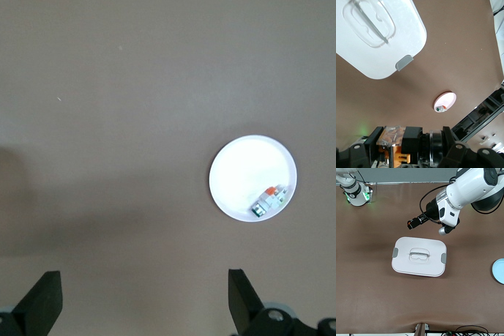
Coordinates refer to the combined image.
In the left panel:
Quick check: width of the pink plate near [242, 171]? The true width of the pink plate near [242, 171] is 7.3 inches.
